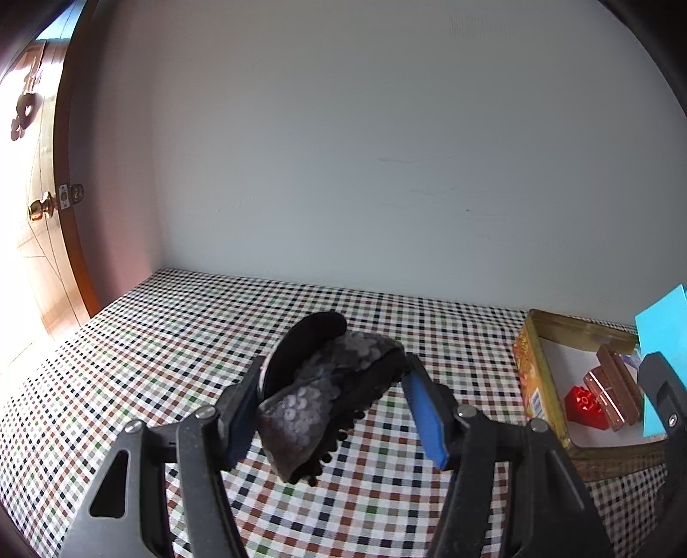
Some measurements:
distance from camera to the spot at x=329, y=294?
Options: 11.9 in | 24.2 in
24.2 in
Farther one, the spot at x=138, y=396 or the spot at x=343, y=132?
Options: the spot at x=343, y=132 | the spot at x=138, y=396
the spot at x=343, y=132
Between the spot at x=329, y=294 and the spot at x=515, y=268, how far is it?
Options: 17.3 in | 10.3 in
17.3 in
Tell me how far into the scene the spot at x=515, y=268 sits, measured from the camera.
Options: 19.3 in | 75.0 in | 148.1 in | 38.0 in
19.3 in
